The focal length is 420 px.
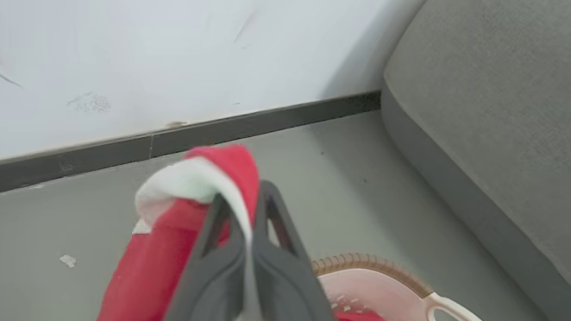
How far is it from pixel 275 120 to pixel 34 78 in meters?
0.336

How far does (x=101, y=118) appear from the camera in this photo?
44.7 cm

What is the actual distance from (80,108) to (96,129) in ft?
0.131

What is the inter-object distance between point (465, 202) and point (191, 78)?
377mm

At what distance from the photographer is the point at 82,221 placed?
450 mm

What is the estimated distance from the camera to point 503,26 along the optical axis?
0.455m

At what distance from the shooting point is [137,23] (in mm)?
381

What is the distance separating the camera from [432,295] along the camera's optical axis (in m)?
0.341

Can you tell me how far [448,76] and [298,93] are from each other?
7.96 inches

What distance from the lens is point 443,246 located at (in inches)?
23.17

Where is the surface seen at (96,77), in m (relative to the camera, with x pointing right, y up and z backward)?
(-0.187, 0.082, -0.401)

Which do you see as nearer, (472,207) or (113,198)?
(113,198)

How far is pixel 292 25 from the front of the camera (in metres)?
0.494

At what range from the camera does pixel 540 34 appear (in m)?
0.431

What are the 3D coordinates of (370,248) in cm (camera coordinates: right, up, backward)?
(10.6, -10.9, -54.8)

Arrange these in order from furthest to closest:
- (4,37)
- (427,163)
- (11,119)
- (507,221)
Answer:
(427,163)
(507,221)
(11,119)
(4,37)

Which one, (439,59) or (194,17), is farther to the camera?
(439,59)

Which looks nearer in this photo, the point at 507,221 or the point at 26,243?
the point at 26,243

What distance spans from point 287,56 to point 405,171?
26.9 cm

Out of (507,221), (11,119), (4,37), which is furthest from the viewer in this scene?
(507,221)

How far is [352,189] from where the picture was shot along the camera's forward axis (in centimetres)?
60.7

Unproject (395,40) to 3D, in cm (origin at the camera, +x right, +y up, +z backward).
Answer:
(16.3, 18.0, -63.3)

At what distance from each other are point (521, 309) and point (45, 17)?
623mm
